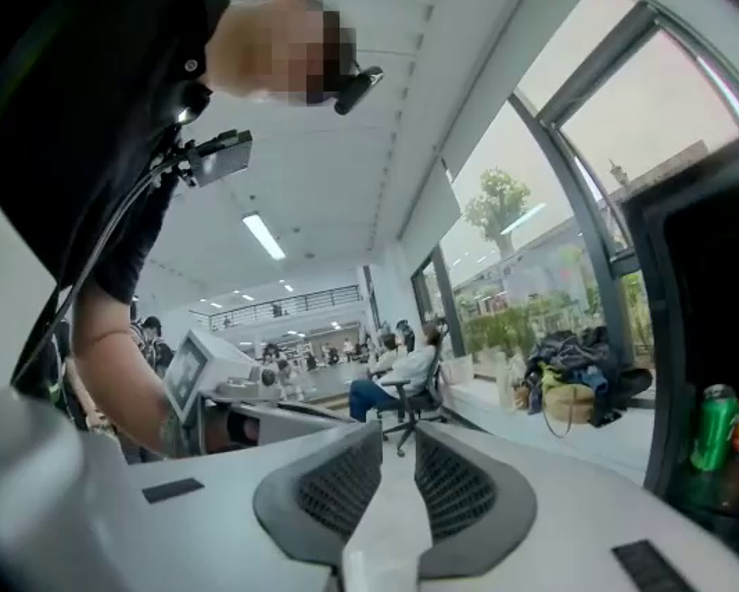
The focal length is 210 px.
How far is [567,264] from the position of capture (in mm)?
819

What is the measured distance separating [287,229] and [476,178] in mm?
2196

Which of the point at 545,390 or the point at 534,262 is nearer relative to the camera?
the point at 545,390

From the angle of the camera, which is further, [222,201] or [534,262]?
[222,201]

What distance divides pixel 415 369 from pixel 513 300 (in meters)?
0.902

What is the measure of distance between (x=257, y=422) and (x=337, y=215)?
8.802 feet

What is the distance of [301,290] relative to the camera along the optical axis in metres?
3.461

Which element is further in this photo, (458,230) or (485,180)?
(458,230)

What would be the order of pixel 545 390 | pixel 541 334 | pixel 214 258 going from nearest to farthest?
pixel 545 390
pixel 541 334
pixel 214 258

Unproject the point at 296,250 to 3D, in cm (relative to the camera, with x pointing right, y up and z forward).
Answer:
(-107.8, 67.8, 305.0)

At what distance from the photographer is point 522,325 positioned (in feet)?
3.891

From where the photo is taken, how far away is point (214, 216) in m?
2.091

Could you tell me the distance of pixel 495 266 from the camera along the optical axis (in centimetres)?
138.1

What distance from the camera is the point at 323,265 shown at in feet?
11.391

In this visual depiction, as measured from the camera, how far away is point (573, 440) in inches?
21.05

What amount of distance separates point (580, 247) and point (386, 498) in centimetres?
181.1

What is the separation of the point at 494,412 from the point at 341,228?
2.675m

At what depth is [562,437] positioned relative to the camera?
59.5 cm

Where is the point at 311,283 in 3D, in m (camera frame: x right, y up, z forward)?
(-0.966, 0.214, 3.485)

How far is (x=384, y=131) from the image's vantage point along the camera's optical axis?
1614 mm

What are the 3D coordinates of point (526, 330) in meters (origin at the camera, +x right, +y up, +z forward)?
(1.033, -0.210, 1.152)

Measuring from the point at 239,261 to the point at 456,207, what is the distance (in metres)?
2.960

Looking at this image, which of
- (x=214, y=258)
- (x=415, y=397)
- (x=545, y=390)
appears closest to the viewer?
(x=545, y=390)
